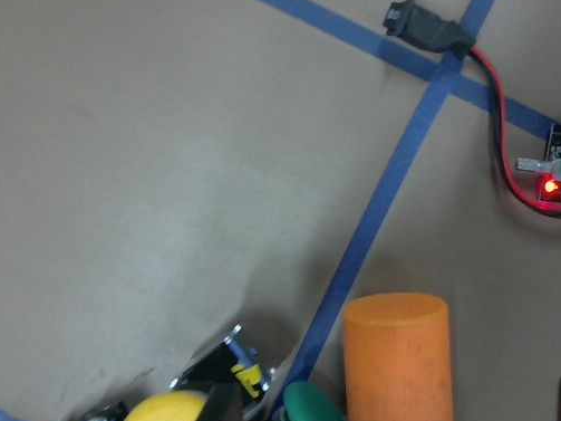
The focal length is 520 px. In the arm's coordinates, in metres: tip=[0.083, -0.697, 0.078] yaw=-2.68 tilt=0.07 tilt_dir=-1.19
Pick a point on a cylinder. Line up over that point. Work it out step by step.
Cylinder: pixel (395, 333)
Spot straight below the gripper: (386, 346)
Error right in the picture ≈ 0.003 m
Error up in the picture ≈ 0.006 m
Picture right, in the arm's axes = (cos(yaw), sin(yaw)) = (cos(-2.68), sin(-2.68)) = (-0.895, -0.445)
Picture up, in the arm's axes = (-sin(yaw), cos(yaw)) = (0.445, -0.895)
Move = error right × picture right + error up × picture up = 0.003 × (-0.895, -0.445) + 0.006 × (0.445, -0.895) = (0.000, -0.007) m
Goal = tip + move = (0.083, -0.697) + (0.000, -0.007) = (0.083, -0.704) m
Distance to move = √(0.000² + (-0.007)²) = 0.007 m
Lined up to begin with (within 0.02 m)? 0.007 < 0.02, so yes
